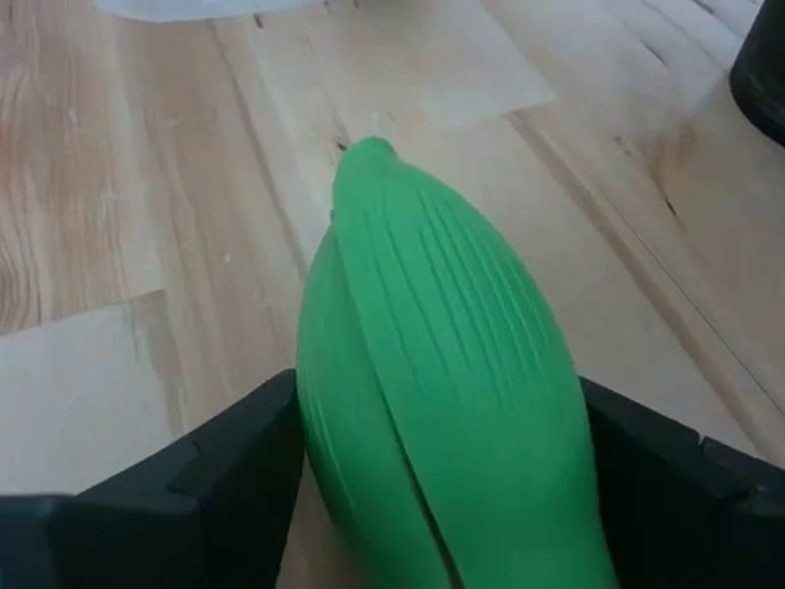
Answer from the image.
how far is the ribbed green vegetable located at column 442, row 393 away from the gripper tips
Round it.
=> Distance is 4 cm.
